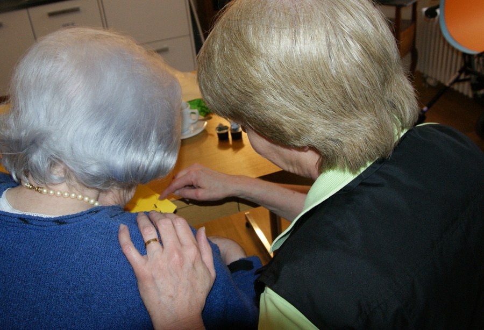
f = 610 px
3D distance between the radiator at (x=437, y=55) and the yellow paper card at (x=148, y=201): 2.000 m
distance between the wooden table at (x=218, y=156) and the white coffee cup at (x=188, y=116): 0.159 m
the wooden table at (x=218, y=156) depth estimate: 1.446 m
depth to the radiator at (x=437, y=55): 2.851 m
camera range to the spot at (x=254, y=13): 0.977 m
